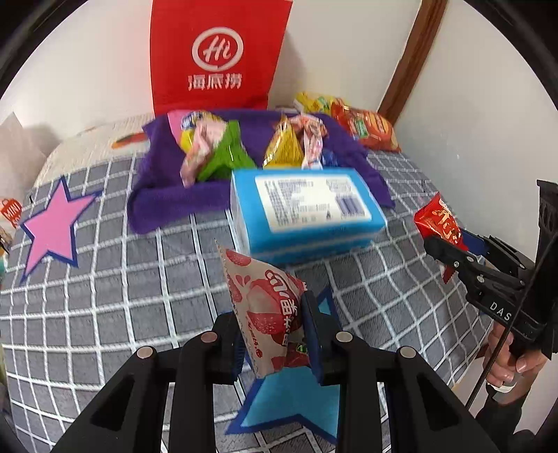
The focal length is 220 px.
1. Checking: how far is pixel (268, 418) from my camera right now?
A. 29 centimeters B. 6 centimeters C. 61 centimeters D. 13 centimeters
D
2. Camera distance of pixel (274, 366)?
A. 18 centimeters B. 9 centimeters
B
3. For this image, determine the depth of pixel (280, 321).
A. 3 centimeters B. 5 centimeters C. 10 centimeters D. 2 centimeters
C
